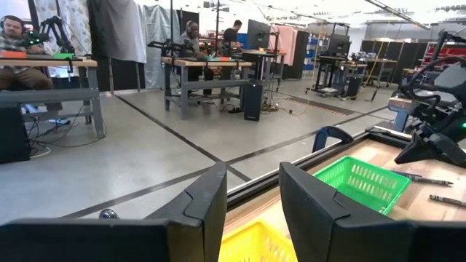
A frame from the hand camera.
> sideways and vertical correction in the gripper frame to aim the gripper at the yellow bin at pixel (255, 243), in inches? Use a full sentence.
To center the yellow bin at pixel (255, 243) on the tool axis, the gripper moves 0.5 inches to the right and 5.9 inches down.
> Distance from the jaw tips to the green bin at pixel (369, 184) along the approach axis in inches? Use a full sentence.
The remaining forward travel before the fingers are even with the green bin at pixel (369, 184) is 11.0 inches.
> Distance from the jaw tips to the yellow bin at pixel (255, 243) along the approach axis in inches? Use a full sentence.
The remaining forward travel before the fingers are even with the yellow bin at pixel (255, 243) is 4.3 inches.
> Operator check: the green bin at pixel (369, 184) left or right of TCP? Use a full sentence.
Horizontally, the green bin at pixel (369, 184) is offset from the gripper to the right.
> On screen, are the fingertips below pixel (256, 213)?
No.
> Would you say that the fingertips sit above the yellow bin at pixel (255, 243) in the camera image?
Yes.
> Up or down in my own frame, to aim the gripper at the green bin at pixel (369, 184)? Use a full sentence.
To aim directly at the green bin at pixel (369, 184), the end effector must shift, in its own frame, down.
